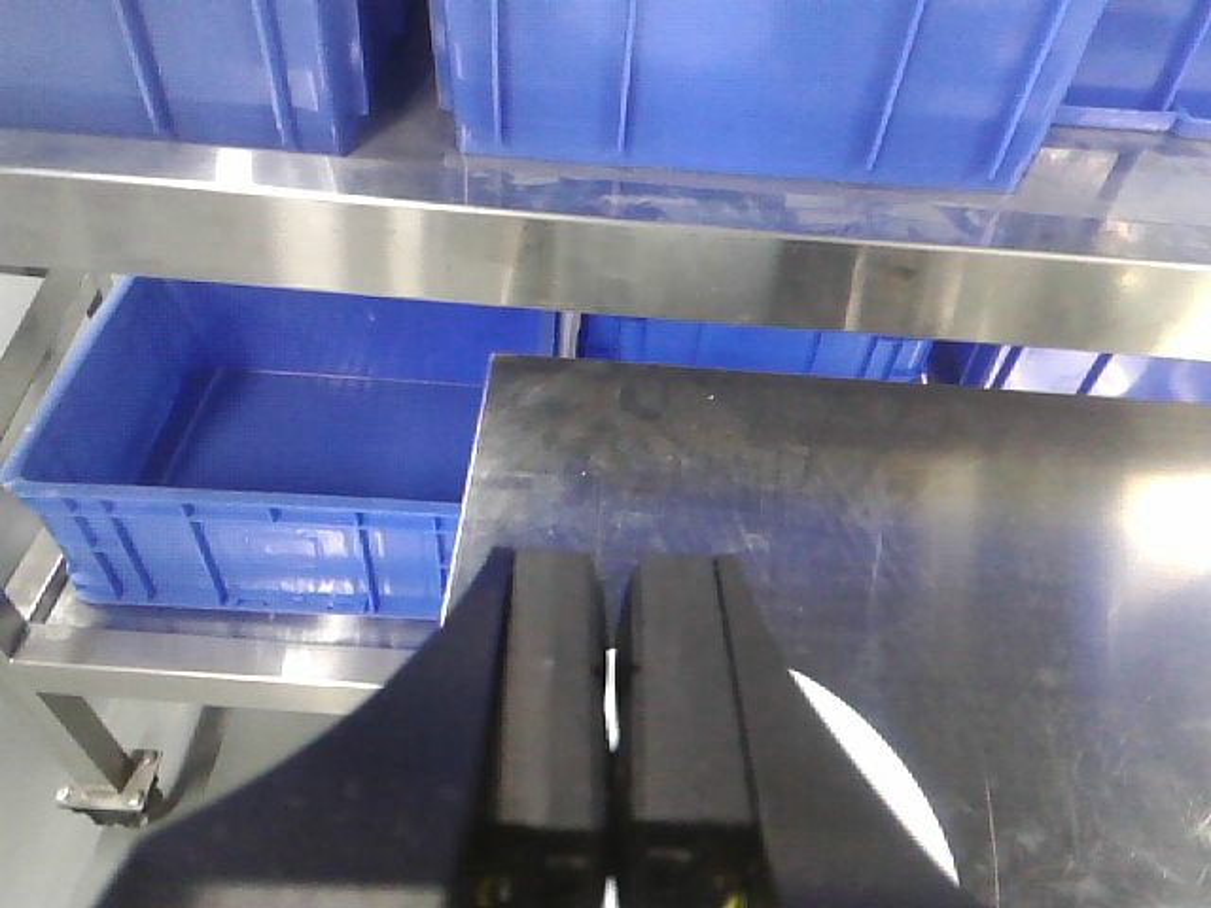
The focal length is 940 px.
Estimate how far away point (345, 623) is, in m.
0.856
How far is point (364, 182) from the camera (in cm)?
47.0
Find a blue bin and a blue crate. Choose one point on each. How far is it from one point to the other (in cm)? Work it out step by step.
Blue bin: at (918, 93), depth ≈ 47.9 cm
Blue crate: at (233, 445), depth ≈ 100.2 cm
Offset in the image plane ≈ 57.0 cm
Depth offset = 100.2 - 47.9 = 52.3 cm
Straight-line distance = √(offset in the image plane² + depth offset²) = √(57.0² + 52.3²) = 77.4 cm
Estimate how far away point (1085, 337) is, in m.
0.493
